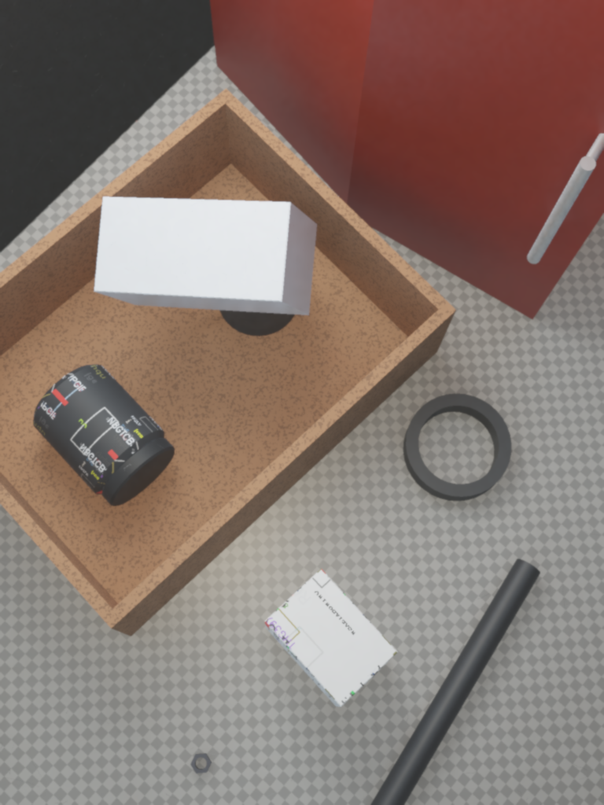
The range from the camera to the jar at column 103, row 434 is 0.947 metres.
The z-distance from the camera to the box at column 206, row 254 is 0.875 metres.
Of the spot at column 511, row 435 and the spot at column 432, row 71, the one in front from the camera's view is the spot at column 432, row 71.
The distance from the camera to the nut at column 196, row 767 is 0.949 metres.
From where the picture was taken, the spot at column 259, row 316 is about 1.006 metres away.
